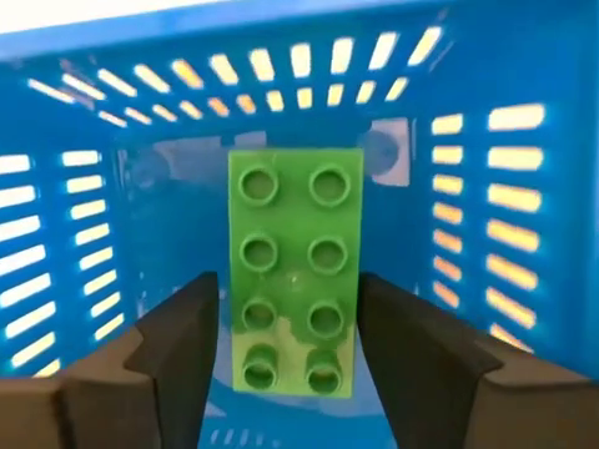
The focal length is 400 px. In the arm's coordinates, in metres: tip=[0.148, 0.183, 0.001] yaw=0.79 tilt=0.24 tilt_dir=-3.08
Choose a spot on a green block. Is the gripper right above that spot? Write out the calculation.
Green block: pixel (292, 268)
Spot straight below the gripper: (294, 290)
Error right in the image ≈ -0.001 m
Error up in the image ≈ 0.008 m
Image right, in the arm's axes = (cos(yaw), sin(yaw)) = (cos(0.79), sin(0.79)) = (0.704, 0.710)
Image up, in the arm's axes = (-sin(yaw), cos(yaw)) = (-0.710, 0.704)
Move = error right × image right + error up × image up = -0.001 × (0.704, 0.710) + 0.008 × (-0.710, 0.704) = (-0.006, 0.005) m
Goal = tip + move = (0.148, 0.183) + (-0.006, 0.005) = (0.142, 0.188) m
Distance to move = √((-0.006)² + 0.005²) = 0.008 m
Lined up (within 0.02 m)? 0.008 < 0.02, so yes
